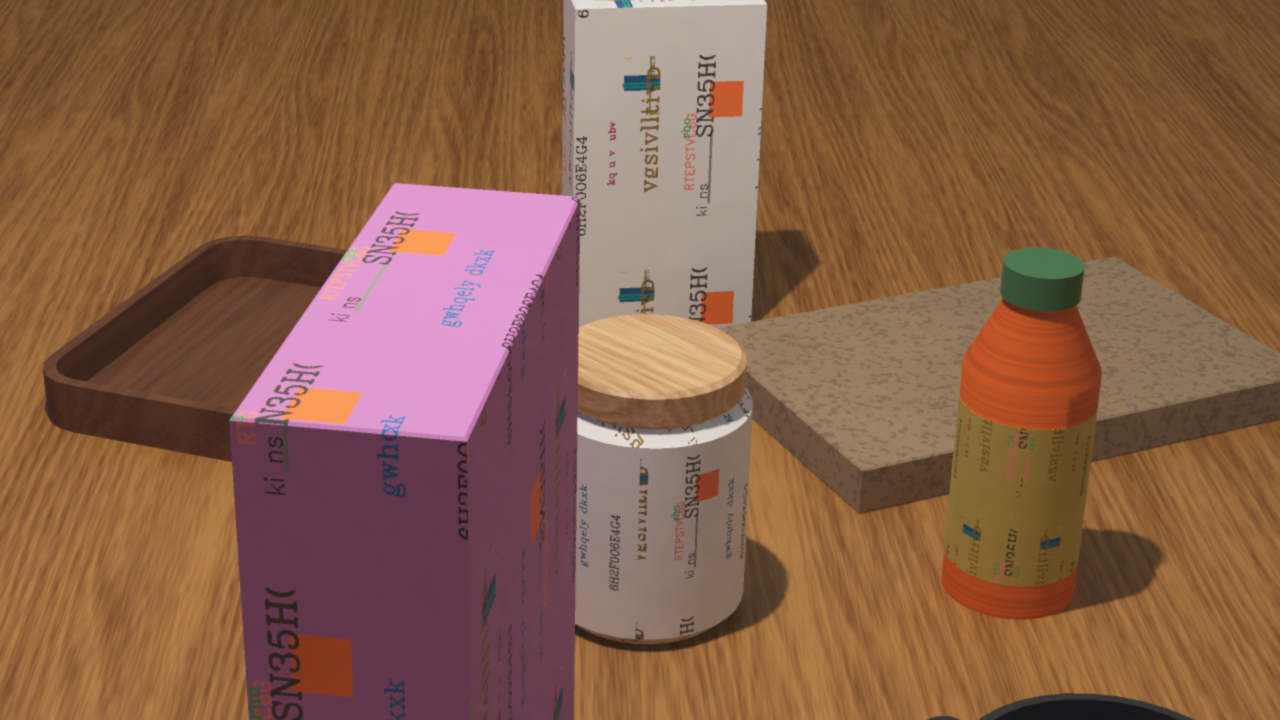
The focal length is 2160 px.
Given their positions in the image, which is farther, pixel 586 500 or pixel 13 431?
pixel 13 431

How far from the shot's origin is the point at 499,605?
22.56 inches

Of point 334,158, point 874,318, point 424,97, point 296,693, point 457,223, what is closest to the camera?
point 296,693

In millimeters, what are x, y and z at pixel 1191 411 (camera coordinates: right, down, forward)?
(248, 23, 969)

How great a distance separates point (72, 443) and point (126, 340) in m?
0.090

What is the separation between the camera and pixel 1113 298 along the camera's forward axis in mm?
1065

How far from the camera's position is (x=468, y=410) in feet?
1.717

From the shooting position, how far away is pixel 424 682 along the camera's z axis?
1.778 ft

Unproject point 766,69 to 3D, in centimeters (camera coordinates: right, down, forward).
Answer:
(8.5, -19.6, 145.3)

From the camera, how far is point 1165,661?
0.812m

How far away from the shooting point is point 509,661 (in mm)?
596

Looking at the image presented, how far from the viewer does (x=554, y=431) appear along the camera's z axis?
642mm

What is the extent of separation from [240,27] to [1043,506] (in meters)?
0.869

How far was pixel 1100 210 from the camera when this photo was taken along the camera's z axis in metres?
1.232

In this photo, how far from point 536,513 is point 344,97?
2.636ft

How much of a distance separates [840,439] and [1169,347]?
0.630 ft

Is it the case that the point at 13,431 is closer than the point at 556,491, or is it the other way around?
the point at 556,491
